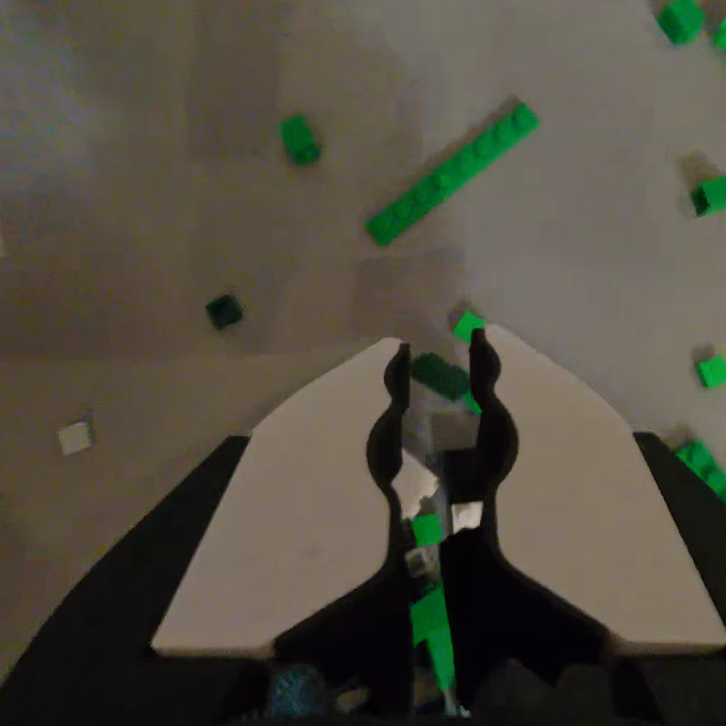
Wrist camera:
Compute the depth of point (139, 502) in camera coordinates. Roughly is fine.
The estimated depth of point (139, 502) from the camera is 18 cm.
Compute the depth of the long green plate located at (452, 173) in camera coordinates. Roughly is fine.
The estimated depth of the long green plate located at (452, 173) from the camera is 17 cm.
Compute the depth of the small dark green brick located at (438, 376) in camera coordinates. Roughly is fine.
The estimated depth of the small dark green brick located at (438, 376) from the camera is 16 cm.
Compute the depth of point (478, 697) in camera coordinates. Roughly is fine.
The estimated depth of point (478, 697) from the camera is 15 cm.
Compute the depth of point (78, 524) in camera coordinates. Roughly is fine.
The estimated depth of point (78, 524) from the camera is 18 cm.
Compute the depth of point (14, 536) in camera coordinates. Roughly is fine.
The estimated depth of point (14, 536) from the camera is 18 cm.
